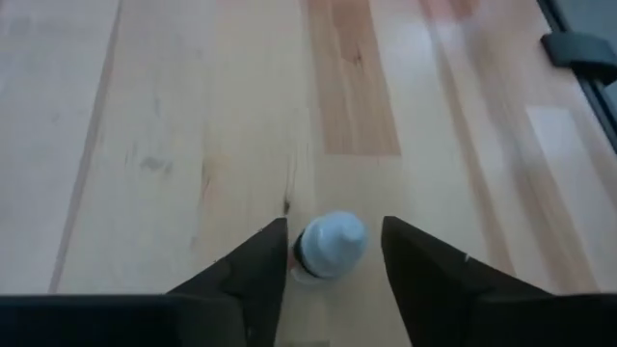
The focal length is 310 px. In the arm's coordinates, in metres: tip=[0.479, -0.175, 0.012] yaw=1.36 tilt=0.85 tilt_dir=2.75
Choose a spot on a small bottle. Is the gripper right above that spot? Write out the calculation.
Small bottle: at (330, 244)
Going straight down, the gripper lands at: (325, 246)
Gap right in the image ≈ -0.006 m
Gap up in the image ≈ -0.009 m
Image right, in the arm's axes = (cos(yaw), sin(yaw)) = (cos(1.36), sin(1.36)) = (0.209, 0.978)
Image up, in the arm's axes = (-sin(yaw), cos(yaw)) = (-0.978, 0.209)
Move = gap right × image right + gap up × image up = -0.006 × (0.209, 0.978) + (-0.009) × (-0.978, 0.209) = (0.008, -0.008) m
Target = tip + move = (0.479, -0.175) + (0.008, -0.008) = (0.487, -0.183) m
Distance to move = √(0.008² + (-0.008)²) = 0.011 m
Lined up (within 0.02 m)? 0.011 < 0.02, so yes
